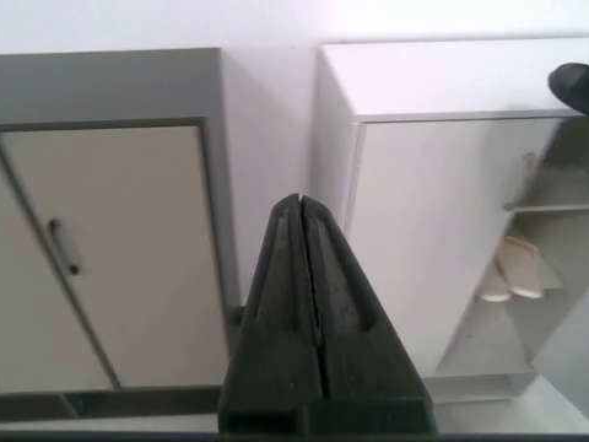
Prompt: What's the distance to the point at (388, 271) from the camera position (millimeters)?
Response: It's about 635 millimeters away.

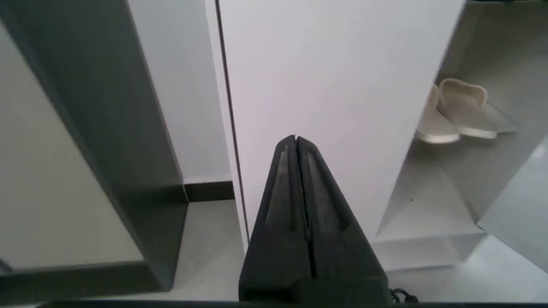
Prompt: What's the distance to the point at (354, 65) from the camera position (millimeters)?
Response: It's about 303 millimeters away.

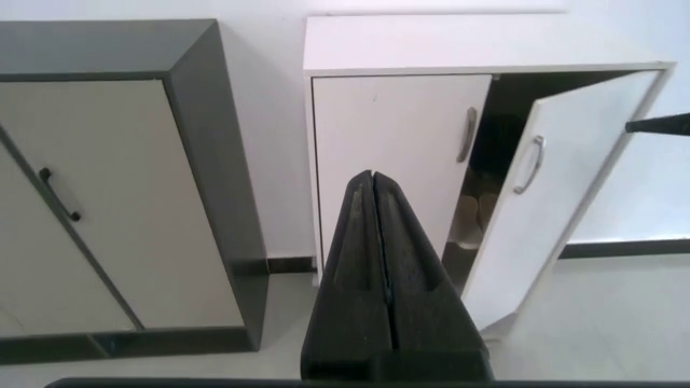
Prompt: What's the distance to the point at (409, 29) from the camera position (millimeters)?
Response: It's about 572 millimeters away.

